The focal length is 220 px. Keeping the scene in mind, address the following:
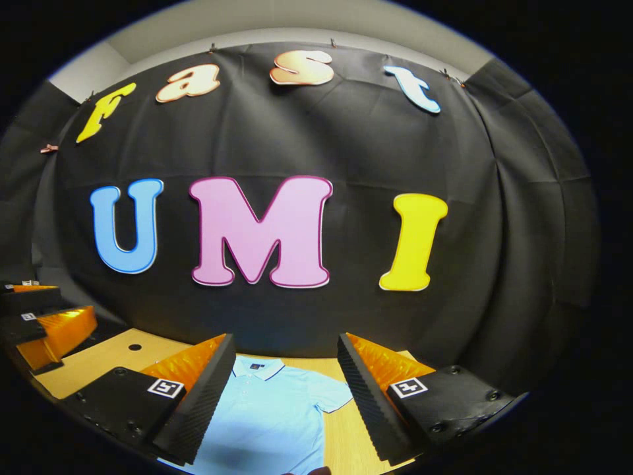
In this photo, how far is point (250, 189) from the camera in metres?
0.407

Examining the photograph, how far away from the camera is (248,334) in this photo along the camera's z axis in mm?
471

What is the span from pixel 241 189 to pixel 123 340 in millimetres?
668

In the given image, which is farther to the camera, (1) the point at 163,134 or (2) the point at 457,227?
(2) the point at 457,227

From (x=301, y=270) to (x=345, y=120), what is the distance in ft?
1.291

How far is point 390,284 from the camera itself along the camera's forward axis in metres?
0.479

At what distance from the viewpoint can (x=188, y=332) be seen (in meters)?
0.456

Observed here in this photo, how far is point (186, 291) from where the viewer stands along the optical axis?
43.6 centimetres

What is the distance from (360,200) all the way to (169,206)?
42.8cm

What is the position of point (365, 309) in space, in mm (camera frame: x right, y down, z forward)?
(126, 198, 488)

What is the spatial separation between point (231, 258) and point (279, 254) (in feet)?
0.356

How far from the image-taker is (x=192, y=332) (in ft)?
1.498

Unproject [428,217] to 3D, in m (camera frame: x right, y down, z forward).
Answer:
(0.269, -0.055, 0.454)

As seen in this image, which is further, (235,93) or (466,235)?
(466,235)

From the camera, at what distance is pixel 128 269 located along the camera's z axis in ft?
1.302

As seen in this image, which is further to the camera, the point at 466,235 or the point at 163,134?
the point at 466,235

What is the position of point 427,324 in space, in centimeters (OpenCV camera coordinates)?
(34.0, 28.2, 51.9)

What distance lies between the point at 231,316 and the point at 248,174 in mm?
383

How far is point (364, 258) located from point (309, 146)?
30.1cm

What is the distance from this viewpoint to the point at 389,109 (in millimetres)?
406

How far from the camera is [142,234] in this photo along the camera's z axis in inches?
15.31
